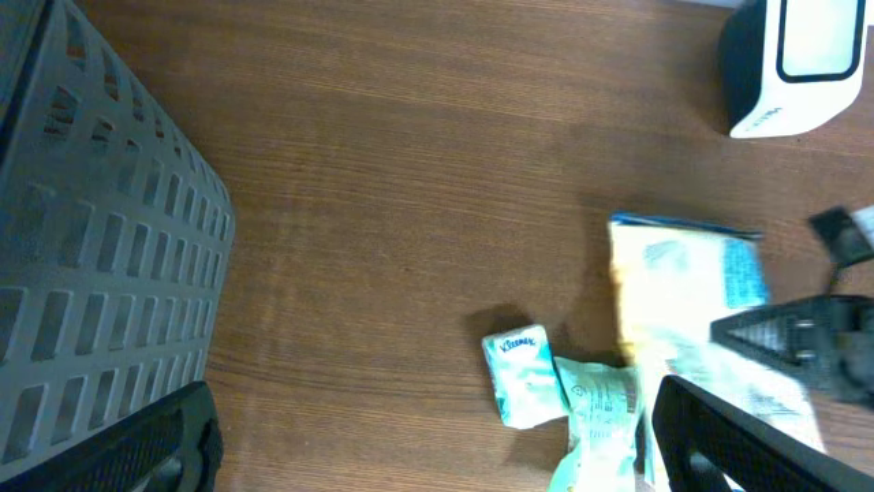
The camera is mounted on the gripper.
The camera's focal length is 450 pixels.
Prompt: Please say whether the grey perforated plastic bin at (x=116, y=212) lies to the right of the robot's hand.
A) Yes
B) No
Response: B)

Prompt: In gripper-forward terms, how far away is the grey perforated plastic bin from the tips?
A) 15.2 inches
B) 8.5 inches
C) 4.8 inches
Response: C)

